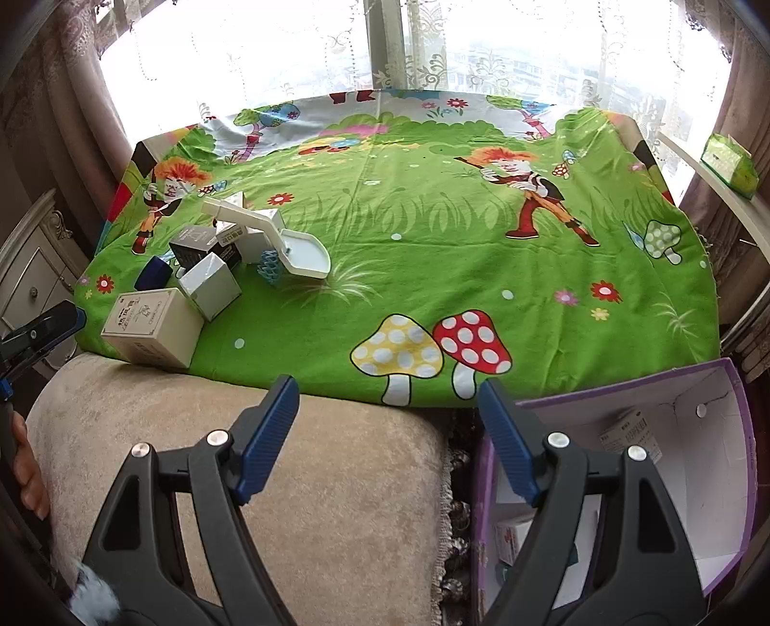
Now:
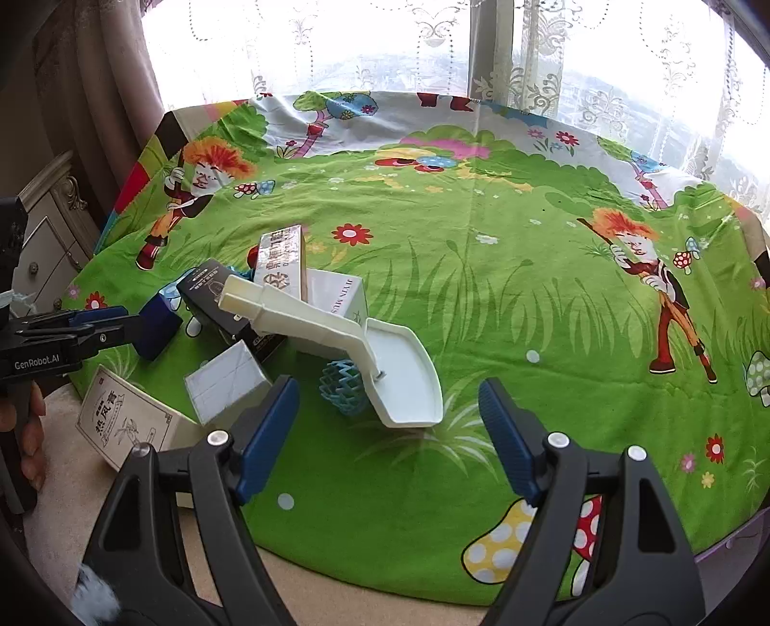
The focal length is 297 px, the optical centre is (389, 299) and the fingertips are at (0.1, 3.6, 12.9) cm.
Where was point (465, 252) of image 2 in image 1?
[354, 192]
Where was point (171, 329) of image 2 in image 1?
[165, 275]
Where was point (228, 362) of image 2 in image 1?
[204, 263]
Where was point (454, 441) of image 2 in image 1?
[340, 287]
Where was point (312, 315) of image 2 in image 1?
[243, 212]
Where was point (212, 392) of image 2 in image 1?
[195, 279]
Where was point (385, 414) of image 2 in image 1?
[291, 267]
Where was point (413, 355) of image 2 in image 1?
[314, 246]
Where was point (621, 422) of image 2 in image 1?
[473, 266]
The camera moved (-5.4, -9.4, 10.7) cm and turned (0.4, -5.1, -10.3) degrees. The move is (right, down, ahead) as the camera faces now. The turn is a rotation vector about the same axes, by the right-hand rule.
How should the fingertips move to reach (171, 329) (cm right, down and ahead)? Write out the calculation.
Same point in image 1: (165, 275)
Lens distortion: too large to triangulate
Depth ≈ 19.2 cm
Right of the camera ≈ -17.8 cm
Down from the camera ≈ 2.4 cm
From the fingertips = (right, down, depth) - fingertips = (-17.8, 2.4, 19.2) - (0.1, 3.6, 12.9) = (-17.9, -1.2, 6.3) cm
Is that point where the fingertips would close? no
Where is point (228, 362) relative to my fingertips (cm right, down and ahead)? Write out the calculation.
Same point in image 1: (204, 263)
Lens distortion: too large to triangulate
Depth ≈ 14.1 cm
Right of the camera ≈ -8.7 cm
Down from the camera ≈ 3.5 cm
From the fingertips = (right, down, depth) - fingertips = (-8.7, 3.5, 14.1) - (0.1, 3.6, 12.9) = (-8.8, -0.1, 1.2) cm
Is that point where the fingertips would close? no
